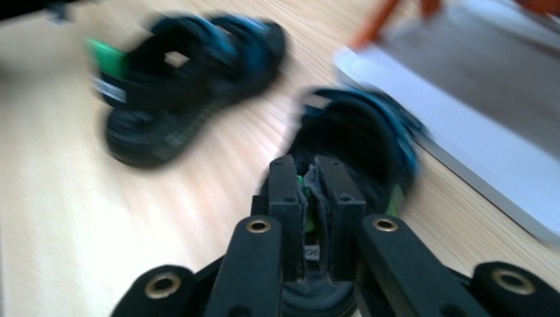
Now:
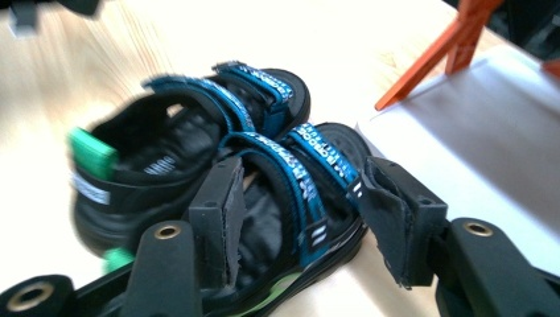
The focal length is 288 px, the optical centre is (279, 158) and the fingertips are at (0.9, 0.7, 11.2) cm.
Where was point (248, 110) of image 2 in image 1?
[235, 46]
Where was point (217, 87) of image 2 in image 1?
[207, 22]
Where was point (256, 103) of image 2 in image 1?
[241, 42]
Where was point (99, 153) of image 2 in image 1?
[115, 55]
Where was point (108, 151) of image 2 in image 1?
[122, 53]
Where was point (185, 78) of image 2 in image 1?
[181, 16]
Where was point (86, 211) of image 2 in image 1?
[114, 122]
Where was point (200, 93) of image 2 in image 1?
[193, 25]
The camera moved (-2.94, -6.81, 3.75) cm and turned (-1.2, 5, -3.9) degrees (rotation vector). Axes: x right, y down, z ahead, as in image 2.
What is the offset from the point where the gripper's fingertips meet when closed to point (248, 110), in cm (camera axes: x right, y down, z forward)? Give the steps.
In image 1: (235, 46)
Lens distortion: small
Corrected for the turn = (235, 46) rotated by (1.2, -5, 3.9) degrees = (217, 33)
Parallax in y = 33 - 110 = -77 px
Pixels from centre = 33 - 158 = -125 px
Depth = (focal length * move down - pixels from centre * move ahead) / parallax = (288 * (-6.81) - (-125) * 3.75) / (-77) = (-1961.28 - (-468.75)) / (-77) = -1492.53 / (-77) = 19.4 cm
Right of the camera = (x - centre x) * depth / focal length = (248 - 279) * 19.4 / 288 = -2.1 cm
Down from the camera = (y - centre y) * depth / focal length = (110 - 158) * 19.4 / 288 = -3.2 cm
From the fingertips = (right, down, depth) - fingertips = (-2.1, -3.2, 19.4) - (0.9, 0.7, 11.2) = (-3.0, -3.9, 8.2) cm
Between the fingers? no
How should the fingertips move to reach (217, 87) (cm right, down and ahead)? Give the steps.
In image 1: (207, 22)
Lens distortion: small
Corrected for the turn = (207, 22) rotated by (1.2, -5, 3.9) degrees = (189, 5)
Parallax in y = 5 - 87 = -82 px
Pixels from centre = 5 - 158 = -153 px
Depth = (focal length * move down - pixels from centre * move ahead) / parallax = (288 * (-6.81) - (-153) * 3.75) / (-82) = (-1961.28 - (-573.75)) / (-82) = -1387.53 / (-82) = 16.9 cm
Right of the camera = (x - centre x) * depth / focal length = (217 - 279) * 16.9 / 288 = -3.6 cm
Down from the camera = (y - centre y) * depth / focal length = (87 - 158) * 16.9 / 288 = -4.2 cm
From the fingertips = (right, down, depth) - fingertips = (-3.6, -4.2, 16.9) - (0.9, 0.7, 11.2) = (-4.5, -4.9, 5.7) cm
Between the fingers? no
